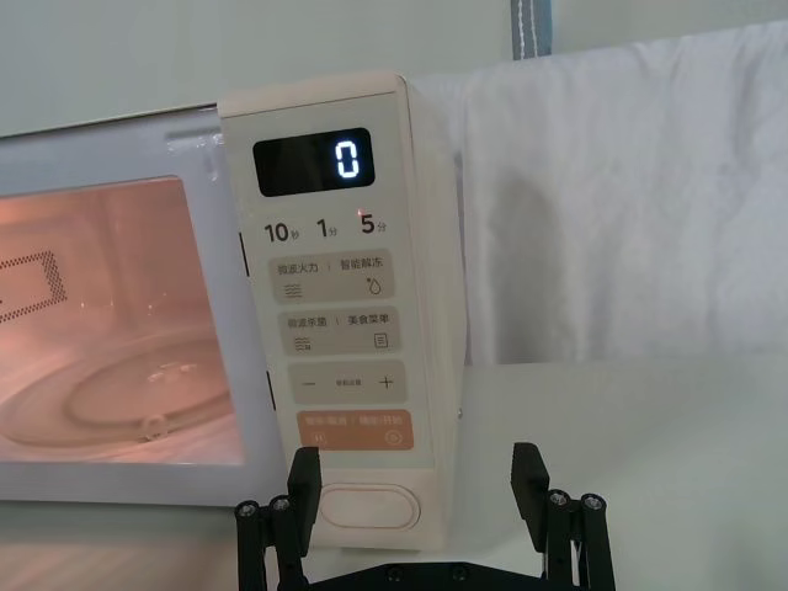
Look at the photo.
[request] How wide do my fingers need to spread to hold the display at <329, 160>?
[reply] Maybe 23mm.
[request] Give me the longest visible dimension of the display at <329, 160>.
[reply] It measures roughly 52mm.
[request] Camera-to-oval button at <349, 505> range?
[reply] Its depth is about 256mm.
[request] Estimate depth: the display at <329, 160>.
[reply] Around 205mm.
